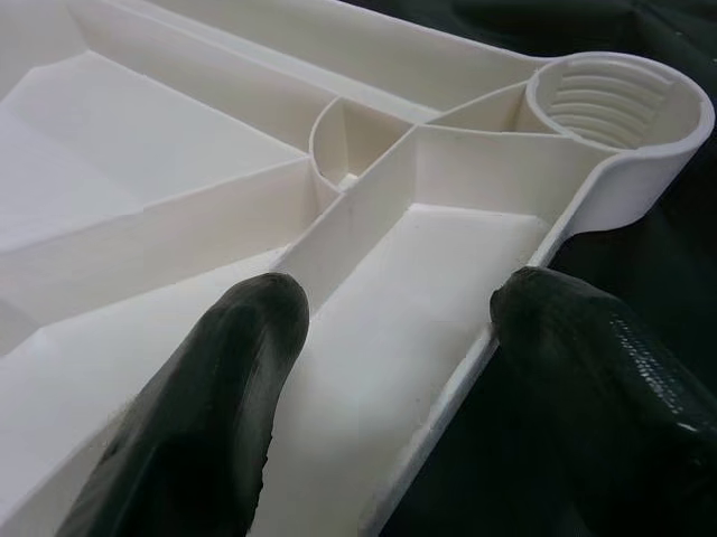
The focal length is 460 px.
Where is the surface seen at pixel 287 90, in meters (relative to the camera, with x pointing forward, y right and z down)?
(0.195, -0.033, -0.077)

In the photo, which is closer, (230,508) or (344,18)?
(230,508)

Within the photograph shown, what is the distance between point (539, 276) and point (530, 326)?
11 millimetres

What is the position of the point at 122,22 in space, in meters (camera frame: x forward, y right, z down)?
(0.239, -0.129, -0.131)

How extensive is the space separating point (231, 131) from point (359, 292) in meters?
0.115

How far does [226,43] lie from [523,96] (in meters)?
0.149

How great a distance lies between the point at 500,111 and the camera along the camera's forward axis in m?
0.165

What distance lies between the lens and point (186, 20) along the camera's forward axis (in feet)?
0.740

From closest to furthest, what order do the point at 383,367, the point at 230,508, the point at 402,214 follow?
the point at 230,508 → the point at 383,367 → the point at 402,214

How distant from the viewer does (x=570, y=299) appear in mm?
75

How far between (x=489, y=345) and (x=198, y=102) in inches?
7.76

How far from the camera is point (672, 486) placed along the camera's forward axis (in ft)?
0.177

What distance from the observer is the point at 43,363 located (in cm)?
14.0

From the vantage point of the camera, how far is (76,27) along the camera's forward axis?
257 millimetres

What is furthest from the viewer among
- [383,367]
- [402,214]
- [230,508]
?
[402,214]

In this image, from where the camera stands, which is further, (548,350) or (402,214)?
(402,214)

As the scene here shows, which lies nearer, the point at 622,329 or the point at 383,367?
the point at 622,329

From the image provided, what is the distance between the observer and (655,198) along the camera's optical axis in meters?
0.150

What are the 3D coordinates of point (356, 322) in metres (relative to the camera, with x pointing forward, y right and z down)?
(0.139, -0.002, 0.017)

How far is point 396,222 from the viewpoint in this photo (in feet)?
0.553

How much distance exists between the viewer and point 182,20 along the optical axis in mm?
226

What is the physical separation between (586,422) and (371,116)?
14.1 cm

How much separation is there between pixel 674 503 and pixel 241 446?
0.055m
